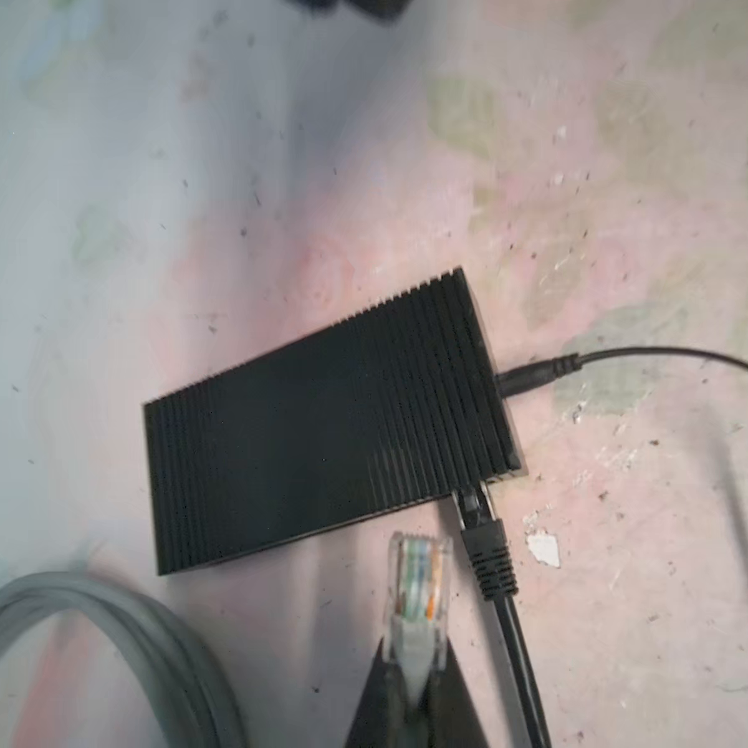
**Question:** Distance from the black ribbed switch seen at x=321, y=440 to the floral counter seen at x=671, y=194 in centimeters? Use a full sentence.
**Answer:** The straight-line distance between the floral counter and the black ribbed switch is 15.3cm.

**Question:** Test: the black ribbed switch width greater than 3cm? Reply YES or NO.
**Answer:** YES.

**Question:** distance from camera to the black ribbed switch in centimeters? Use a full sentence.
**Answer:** The distance between the lens and the black ribbed switch is 15.2cm.

